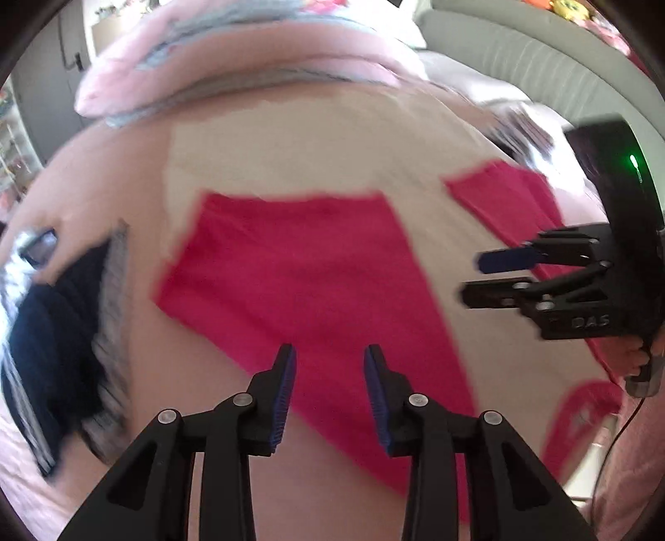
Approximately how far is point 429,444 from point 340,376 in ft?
0.377

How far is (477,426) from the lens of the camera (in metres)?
0.066

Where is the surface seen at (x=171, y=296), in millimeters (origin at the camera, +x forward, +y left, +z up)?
(193, 139, -13)

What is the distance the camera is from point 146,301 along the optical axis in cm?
19.0

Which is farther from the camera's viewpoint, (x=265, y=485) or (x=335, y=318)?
(x=335, y=318)

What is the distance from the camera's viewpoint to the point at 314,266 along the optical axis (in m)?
0.212

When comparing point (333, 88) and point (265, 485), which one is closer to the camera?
point (265, 485)

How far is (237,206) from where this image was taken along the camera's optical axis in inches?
9.62

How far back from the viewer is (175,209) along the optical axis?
24.4 centimetres

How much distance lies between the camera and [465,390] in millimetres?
164

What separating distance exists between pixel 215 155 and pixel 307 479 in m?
0.379

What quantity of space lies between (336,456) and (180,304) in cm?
17.0

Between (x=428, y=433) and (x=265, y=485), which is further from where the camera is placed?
(x=265, y=485)

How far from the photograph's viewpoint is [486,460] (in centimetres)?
4.9

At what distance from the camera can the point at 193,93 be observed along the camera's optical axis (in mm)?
453

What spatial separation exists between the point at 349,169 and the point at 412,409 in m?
0.275

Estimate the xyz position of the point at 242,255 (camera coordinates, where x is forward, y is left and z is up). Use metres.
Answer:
(0.217, 0.078, 0.023)

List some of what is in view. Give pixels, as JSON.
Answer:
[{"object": "pink bed cover", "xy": [83, 192]}]
